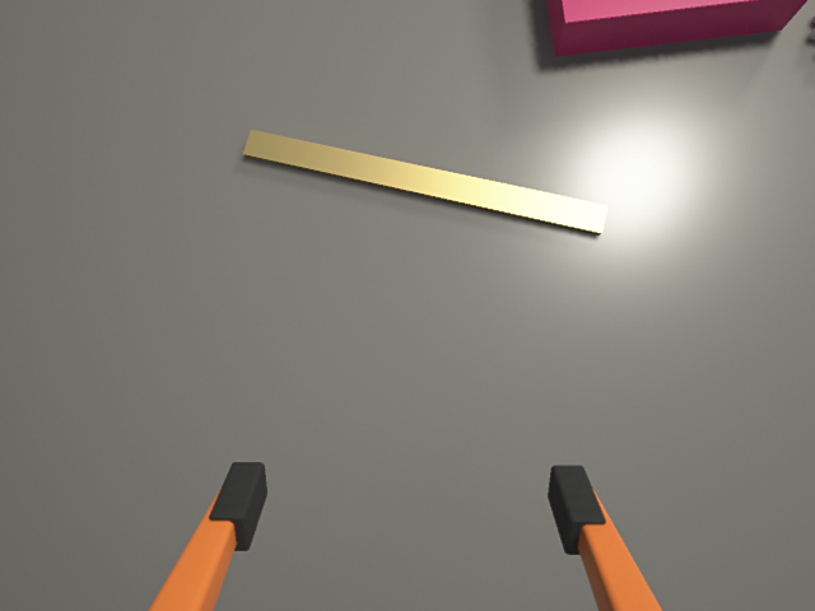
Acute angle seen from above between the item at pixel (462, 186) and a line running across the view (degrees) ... 14
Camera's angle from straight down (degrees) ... 11
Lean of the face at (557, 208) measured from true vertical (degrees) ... 90
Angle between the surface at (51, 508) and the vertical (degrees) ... 90
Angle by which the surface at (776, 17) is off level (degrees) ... 90
